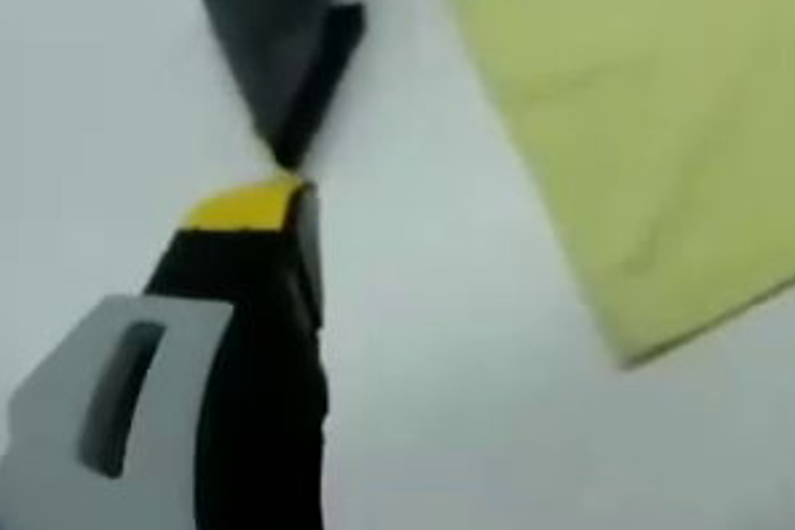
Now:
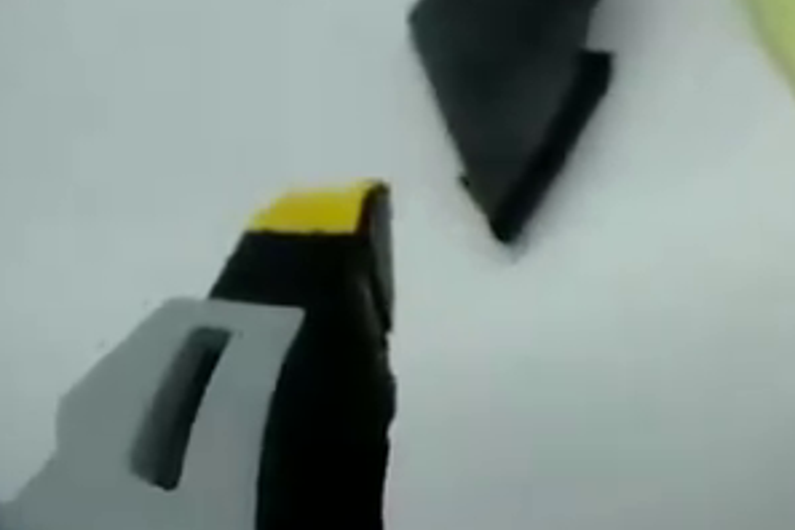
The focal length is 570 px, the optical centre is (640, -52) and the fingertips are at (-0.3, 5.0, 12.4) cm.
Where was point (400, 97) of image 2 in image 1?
[196, 72]
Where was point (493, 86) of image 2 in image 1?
[267, 57]
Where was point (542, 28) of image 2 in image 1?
out of view
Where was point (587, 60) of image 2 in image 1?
[333, 19]
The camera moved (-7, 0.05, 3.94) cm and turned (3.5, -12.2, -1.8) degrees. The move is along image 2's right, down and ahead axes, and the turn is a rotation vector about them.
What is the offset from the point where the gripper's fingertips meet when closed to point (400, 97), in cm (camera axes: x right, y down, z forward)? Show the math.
Same point in image 1: (196, 72)
Lens distortion: too large to triangulate
Estimated depth ≈ 21.6 cm
Right of the camera ≈ -10.0 cm
Down from the camera ≈ 6.2 cm
Offset = (right, down, depth) − fingertips = (-10.0, 6.2, 21.6) − (-0.3, 5.0, 12.4) = (-9.7, 1.2, 9.2) cm
Between the fingers? no
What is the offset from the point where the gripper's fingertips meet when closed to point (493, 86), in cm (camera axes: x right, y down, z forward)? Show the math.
Same point in image 1: (267, 57)
Lens distortion: too large to triangulate
Estimated depth ≈ 20.1 cm
Right of the camera ≈ -5.4 cm
Down from the camera ≈ 5.1 cm
Offset = (right, down, depth) − fingertips = (-5.4, 5.1, 20.1) − (-0.3, 5.0, 12.4) = (-5.1, 0.1, 7.7) cm
Between the fingers? no
